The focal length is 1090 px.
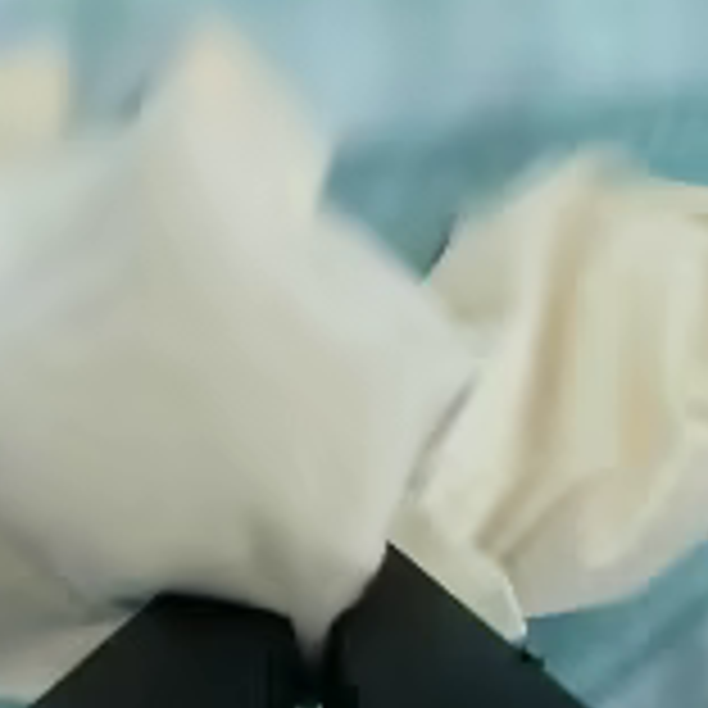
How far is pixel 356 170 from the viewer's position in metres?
0.404

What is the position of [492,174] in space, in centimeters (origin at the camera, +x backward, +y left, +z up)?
(-46.0, -5.8, 7.5)

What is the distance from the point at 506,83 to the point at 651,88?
119 mm

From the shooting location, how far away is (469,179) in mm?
449

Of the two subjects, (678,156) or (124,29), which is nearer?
(124,29)

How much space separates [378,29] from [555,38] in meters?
0.117

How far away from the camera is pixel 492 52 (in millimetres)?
460

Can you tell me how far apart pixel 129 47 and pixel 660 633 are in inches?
15.90

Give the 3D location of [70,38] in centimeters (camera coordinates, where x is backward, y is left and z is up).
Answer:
(-32.0, 8.3, 9.3)

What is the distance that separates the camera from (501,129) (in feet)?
1.527

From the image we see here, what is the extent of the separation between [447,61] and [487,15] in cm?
3.4

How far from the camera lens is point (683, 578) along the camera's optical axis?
584mm

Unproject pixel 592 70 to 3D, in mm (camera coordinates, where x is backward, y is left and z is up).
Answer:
(-514, -111, 132)

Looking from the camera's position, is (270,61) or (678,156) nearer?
(270,61)

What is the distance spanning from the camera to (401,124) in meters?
0.421

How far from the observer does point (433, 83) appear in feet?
1.423

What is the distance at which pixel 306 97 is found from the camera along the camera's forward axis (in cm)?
38.6

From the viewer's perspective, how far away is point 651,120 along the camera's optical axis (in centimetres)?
55.0

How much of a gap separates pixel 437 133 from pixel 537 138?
0.067 m
